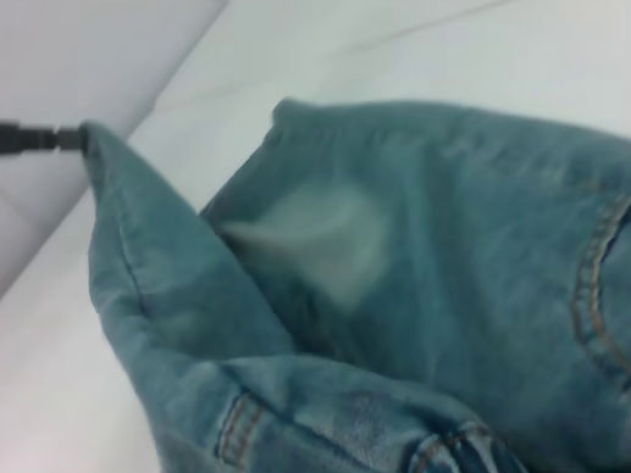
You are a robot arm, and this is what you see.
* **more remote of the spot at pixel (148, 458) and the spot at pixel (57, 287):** The spot at pixel (57, 287)
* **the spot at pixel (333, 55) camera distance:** 26.1 inches
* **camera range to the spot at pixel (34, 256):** 36.4 inches
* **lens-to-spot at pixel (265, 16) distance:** 35.3 inches
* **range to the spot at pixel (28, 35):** 35.1 inches
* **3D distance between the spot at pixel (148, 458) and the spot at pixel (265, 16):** 23.7 inches
